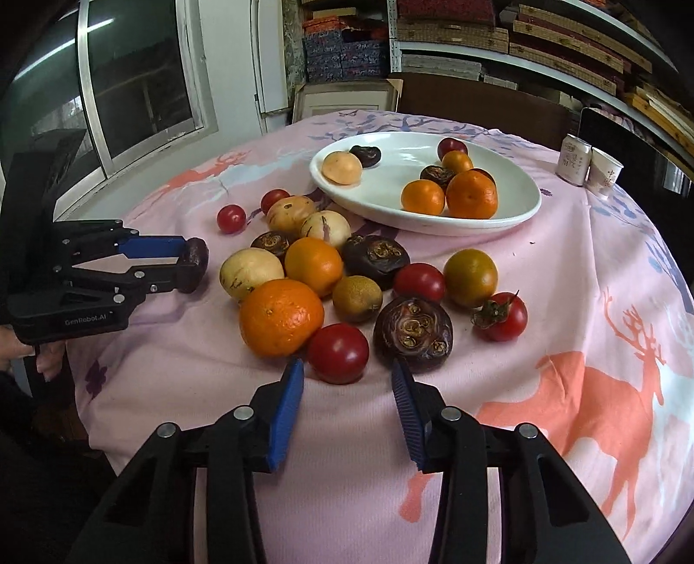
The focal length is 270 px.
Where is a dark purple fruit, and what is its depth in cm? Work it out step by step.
Pixel: (413, 329)
Opposite edges: (375, 324), (452, 345)
Apparent span = sqrt((452 - 375)^2 + (345 - 324)^2) = 80 px
Physical span: about 4.1 cm
Depth = focal length * physical span / apparent span = 270 * 4.1 / 80 = 13.8 cm
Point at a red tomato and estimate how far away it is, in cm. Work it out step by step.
Pixel: (338, 351)
Opposite edges: (307, 353), (368, 353)
Apparent span = 368 - 307 = 61 px
Physical span: about 2.9 cm
Depth = focal length * physical span / apparent span = 270 * 2.9 / 61 = 12.8 cm
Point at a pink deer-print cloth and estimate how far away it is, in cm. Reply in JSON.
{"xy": [358, 506], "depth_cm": 8.4}
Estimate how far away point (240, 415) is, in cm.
7.4
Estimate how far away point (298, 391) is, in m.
0.107
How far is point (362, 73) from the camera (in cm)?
110.1
